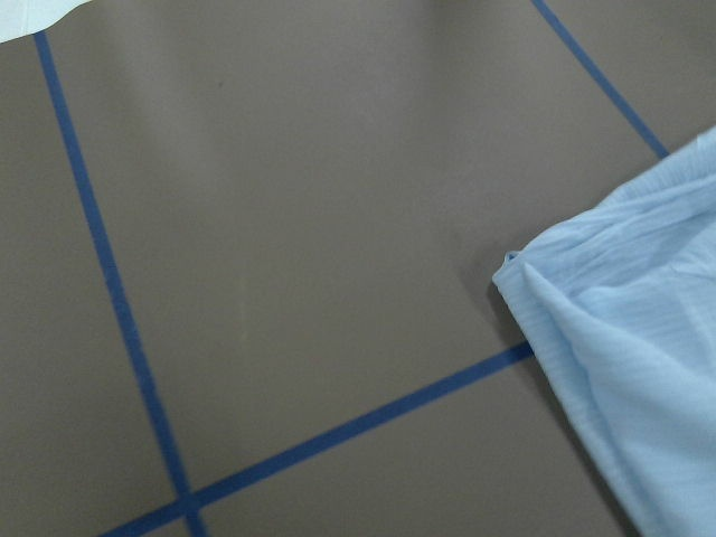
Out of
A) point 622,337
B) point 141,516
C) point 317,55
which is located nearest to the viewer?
point 141,516

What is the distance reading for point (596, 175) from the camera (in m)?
0.379

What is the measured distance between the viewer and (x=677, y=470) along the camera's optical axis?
0.298 meters

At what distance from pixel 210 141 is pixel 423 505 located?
0.288 meters

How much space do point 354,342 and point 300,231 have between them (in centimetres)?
8.8

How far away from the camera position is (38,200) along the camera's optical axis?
1.213 ft

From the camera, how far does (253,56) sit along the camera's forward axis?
1.377 feet

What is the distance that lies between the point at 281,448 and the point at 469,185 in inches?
8.64

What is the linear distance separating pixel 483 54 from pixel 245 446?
0.346m

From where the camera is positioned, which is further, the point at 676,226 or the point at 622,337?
the point at 676,226

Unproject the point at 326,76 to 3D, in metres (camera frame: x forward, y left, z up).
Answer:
(0.412, 0.026, 0.155)

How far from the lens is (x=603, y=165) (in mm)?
383

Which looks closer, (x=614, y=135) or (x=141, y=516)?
(x=141, y=516)

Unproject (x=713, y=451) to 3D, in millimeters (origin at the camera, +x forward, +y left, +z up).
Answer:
(302, -207, -105)

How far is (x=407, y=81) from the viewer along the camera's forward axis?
1.348 ft

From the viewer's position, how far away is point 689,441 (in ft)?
0.998

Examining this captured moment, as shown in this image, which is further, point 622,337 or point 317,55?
point 317,55

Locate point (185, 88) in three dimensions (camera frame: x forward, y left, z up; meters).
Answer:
(0.407, 0.136, 0.143)

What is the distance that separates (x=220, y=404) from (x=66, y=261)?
0.148 meters

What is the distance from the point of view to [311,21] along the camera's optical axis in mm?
434

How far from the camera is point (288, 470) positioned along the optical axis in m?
0.303

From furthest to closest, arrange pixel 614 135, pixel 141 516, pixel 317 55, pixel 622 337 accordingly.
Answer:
pixel 317 55 → pixel 614 135 → pixel 622 337 → pixel 141 516

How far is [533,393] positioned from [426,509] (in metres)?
0.094
